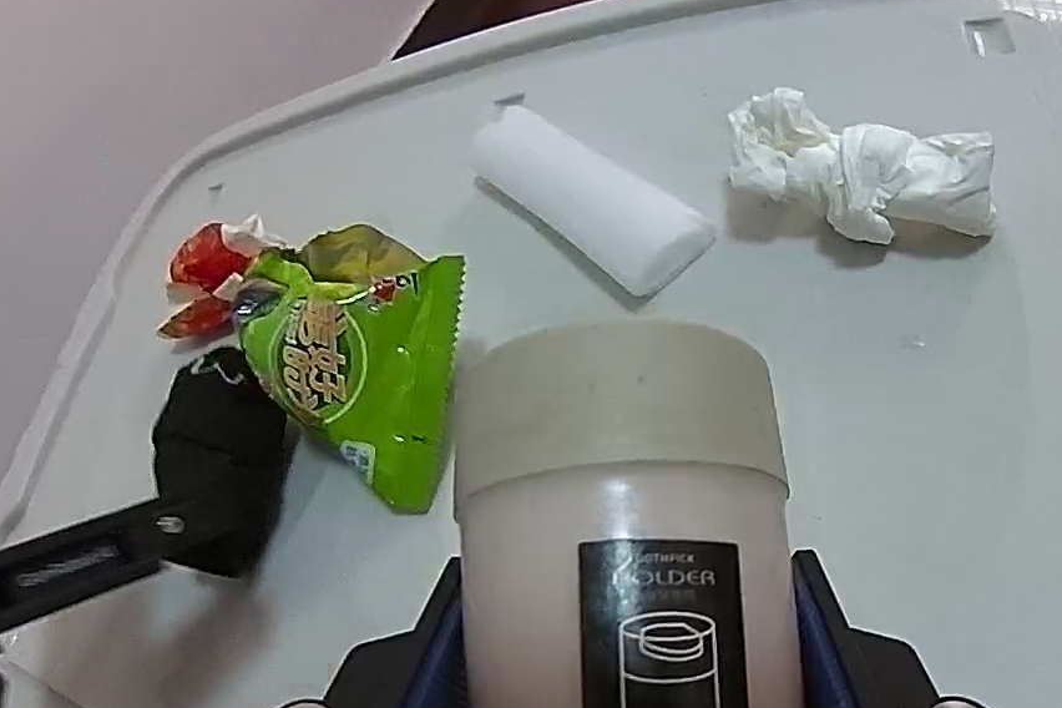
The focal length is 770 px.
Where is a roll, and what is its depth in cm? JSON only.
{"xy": [591, 207], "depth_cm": 27.0}
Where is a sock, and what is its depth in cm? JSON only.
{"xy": [223, 475], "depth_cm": 23.7}
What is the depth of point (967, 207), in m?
0.209
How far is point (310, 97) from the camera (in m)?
0.437
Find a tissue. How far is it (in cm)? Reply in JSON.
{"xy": [865, 170], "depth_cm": 21.7}
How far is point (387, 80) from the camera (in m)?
0.407
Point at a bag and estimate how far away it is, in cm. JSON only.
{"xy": [367, 375], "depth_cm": 23.0}
